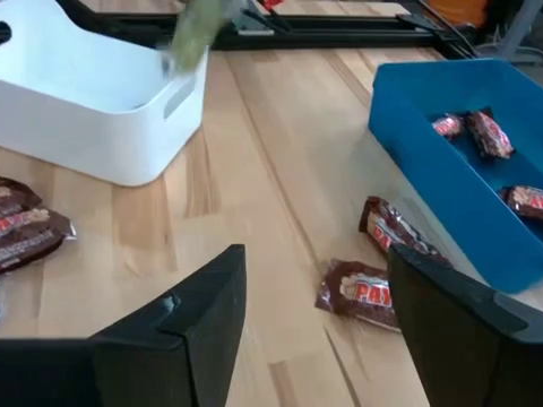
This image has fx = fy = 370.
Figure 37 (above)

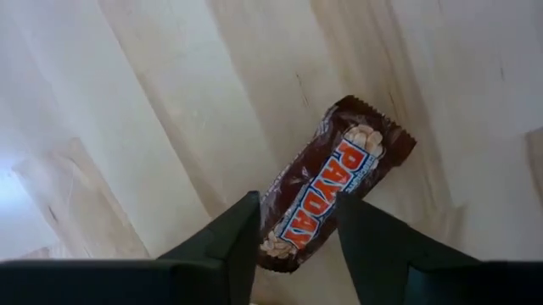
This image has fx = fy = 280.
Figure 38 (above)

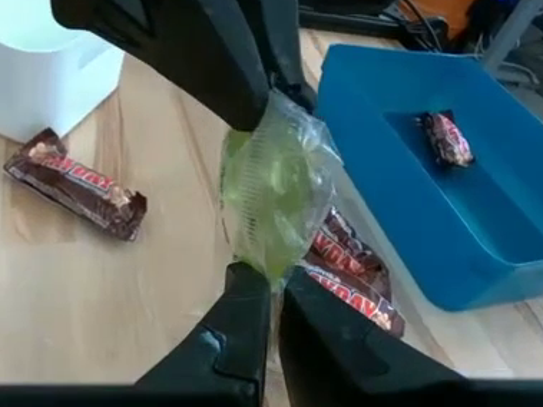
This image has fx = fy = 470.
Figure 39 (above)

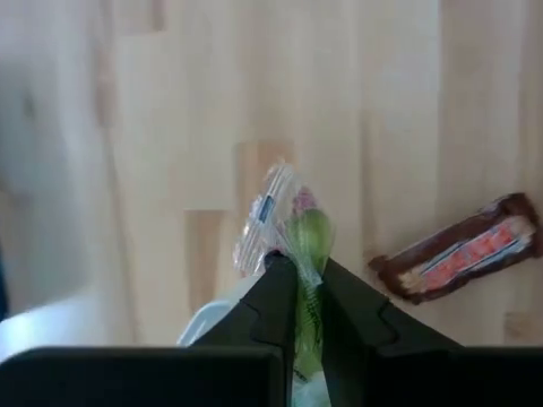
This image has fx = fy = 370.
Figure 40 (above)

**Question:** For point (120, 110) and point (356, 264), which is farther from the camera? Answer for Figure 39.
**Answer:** Point (120, 110)

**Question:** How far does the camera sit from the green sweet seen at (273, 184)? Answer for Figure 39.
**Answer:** 3.9 in

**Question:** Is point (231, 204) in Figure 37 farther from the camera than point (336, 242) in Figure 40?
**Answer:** Yes

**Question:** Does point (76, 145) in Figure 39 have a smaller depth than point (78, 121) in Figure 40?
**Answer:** No

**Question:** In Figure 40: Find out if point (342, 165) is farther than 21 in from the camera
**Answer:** No

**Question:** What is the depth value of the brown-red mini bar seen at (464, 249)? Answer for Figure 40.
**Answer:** 8.3 in

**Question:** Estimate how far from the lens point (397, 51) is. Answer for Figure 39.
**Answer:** 18.2 in

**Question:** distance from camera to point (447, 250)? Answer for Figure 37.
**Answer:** 12.1 in

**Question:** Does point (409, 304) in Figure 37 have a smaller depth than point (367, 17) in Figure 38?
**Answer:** Yes

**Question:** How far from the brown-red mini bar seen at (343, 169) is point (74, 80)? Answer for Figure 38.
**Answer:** 5.4 in

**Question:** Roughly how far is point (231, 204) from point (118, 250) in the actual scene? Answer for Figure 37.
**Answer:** 3.7 in

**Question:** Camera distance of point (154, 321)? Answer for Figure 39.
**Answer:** 10.3 in

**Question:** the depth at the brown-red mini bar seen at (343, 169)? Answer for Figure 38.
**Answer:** 4.7 in

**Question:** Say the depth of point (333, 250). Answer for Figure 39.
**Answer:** 12.4 in

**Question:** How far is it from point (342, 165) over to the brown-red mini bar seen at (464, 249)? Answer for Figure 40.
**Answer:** 3.5 in

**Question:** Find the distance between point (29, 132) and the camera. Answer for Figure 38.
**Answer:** 5.6 in

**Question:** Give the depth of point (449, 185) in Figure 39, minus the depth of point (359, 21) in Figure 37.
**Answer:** -4.7 in

